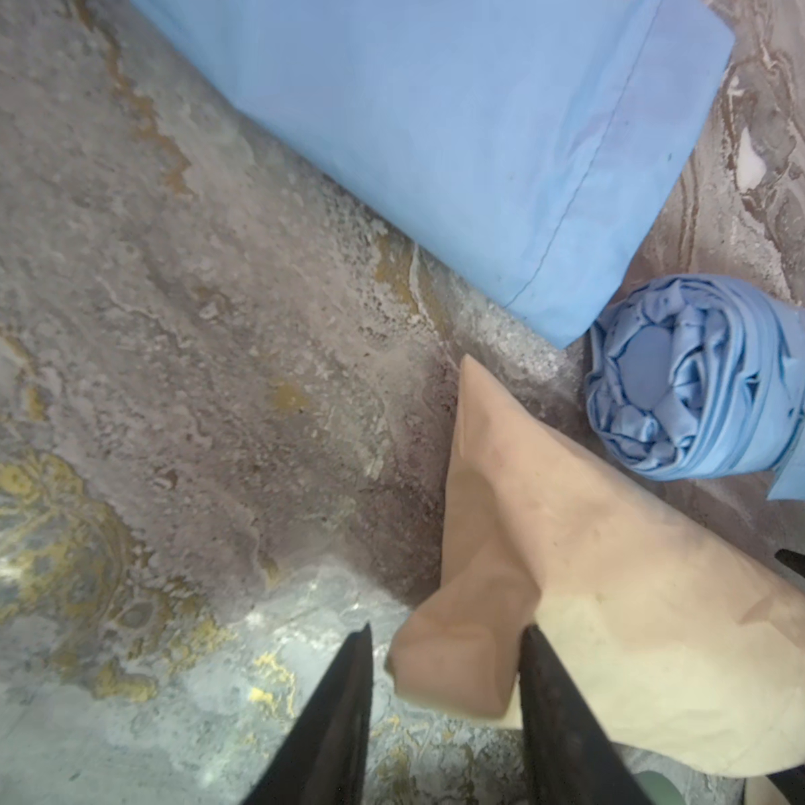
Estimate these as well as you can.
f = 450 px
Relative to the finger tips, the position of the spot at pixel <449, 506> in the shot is higher.
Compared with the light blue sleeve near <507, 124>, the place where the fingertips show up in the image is lower.
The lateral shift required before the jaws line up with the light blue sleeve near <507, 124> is 0.014 m to the right.
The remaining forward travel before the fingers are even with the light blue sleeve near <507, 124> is 0.056 m.
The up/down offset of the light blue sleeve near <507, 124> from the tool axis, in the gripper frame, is 0.093 m up.
